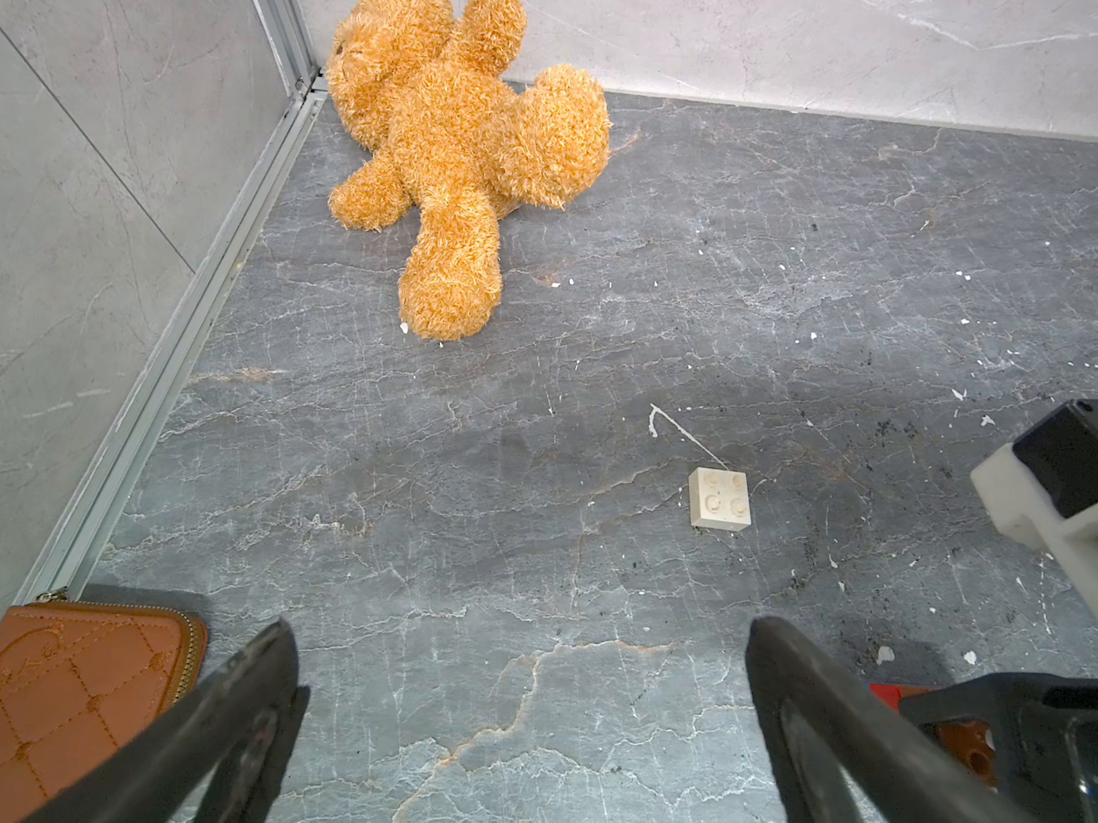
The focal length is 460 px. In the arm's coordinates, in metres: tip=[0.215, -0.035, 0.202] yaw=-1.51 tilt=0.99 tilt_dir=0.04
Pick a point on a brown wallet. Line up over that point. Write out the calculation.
Brown wallet: pixel (64, 698)
Spot straight below the gripper: (518, 669)
Error right in the image: about -0.222 m
Error up in the image: about -0.011 m
Image right, in the arm's axes = (cos(yaw), sin(yaw)) = (cos(-1.51), sin(-1.51)) = (0.061, -0.998)
Image up, in the arm's axes = (-sin(yaw), cos(yaw)) = (0.998, 0.061)
Move = error right * image right + error up * image up = -0.222 * (0.061, -0.998) + (-0.011) * (0.998, 0.061) = (-0.025, 0.221) m
New position = tip + move = (0.215, -0.035) + (-0.025, 0.221) = (0.190, 0.186) m
Distance to move = sqrt((-0.025)^2 + 0.221^2) = 0.222 m
Lined up before the move (within 0.02 m)? 0.222 >= 0.02, so no
